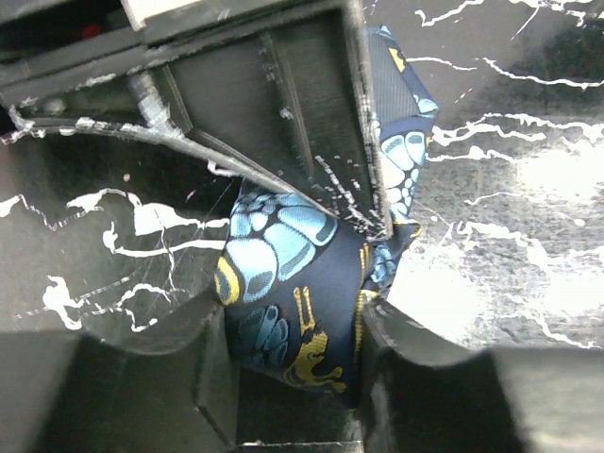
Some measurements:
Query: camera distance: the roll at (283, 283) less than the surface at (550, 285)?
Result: yes
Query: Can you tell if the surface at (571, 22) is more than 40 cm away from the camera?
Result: no
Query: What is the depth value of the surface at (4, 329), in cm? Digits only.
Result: 14.0
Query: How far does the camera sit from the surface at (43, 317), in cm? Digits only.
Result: 14.3
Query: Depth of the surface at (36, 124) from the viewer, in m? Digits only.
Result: 0.100
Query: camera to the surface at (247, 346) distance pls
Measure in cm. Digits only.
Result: 9.6
